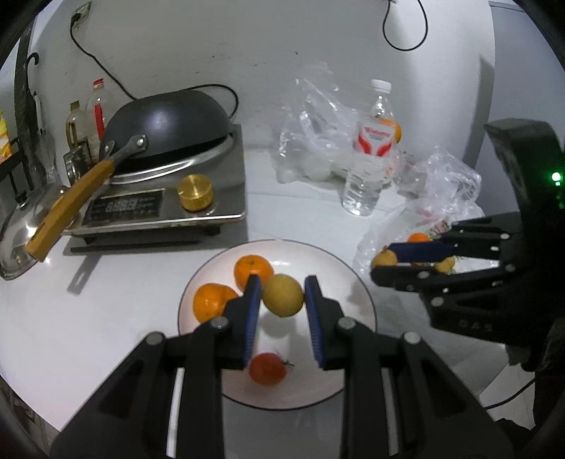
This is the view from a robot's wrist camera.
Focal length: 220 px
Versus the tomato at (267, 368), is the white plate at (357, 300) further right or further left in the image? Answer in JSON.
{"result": "right"}
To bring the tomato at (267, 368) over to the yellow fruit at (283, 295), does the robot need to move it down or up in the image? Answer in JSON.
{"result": "up"}
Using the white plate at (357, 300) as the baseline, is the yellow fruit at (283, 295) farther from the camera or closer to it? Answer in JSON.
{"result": "closer"}
